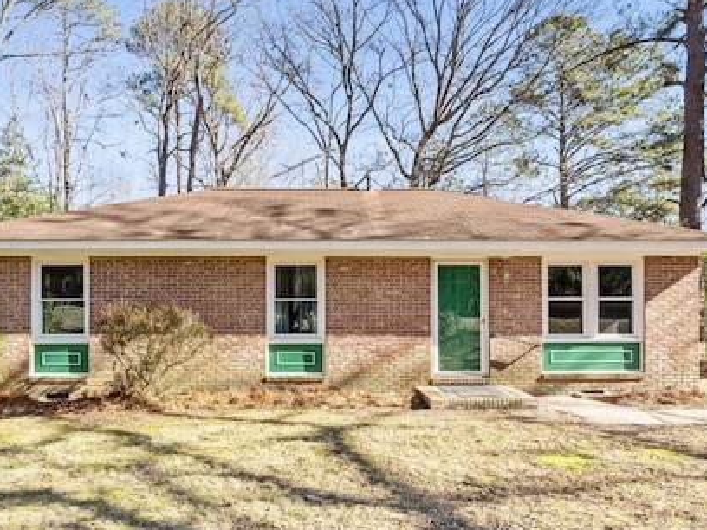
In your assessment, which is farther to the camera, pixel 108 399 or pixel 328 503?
pixel 108 399

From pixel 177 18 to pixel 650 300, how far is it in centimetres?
1992

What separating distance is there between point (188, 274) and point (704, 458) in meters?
7.75

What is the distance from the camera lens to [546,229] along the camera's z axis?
1045 centimetres

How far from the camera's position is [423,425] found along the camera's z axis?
297 inches

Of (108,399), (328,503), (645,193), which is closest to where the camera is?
(328,503)

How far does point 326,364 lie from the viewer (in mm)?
9904

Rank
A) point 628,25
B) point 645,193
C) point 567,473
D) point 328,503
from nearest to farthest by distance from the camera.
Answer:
point 328,503 → point 567,473 → point 628,25 → point 645,193

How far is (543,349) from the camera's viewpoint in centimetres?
1028

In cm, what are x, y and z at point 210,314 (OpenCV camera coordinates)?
(-251, 87, 971)

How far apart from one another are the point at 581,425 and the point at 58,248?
8310 millimetres

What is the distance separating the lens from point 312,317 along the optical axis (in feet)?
33.0

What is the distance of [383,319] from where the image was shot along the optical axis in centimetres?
1003

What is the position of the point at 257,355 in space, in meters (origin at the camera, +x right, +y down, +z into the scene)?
(-1.70, 1.61, 9.79)

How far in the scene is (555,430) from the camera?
7.28 m

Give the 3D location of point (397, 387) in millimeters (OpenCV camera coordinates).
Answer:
(764, 2170, 9968)

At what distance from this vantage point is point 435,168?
22506 millimetres

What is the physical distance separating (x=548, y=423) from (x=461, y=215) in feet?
15.8

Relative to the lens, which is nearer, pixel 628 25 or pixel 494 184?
pixel 628 25

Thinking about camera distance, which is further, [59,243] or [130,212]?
[130,212]

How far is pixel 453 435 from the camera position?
22.8 feet

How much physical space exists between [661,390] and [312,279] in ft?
21.1

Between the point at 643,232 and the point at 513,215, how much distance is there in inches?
92.2
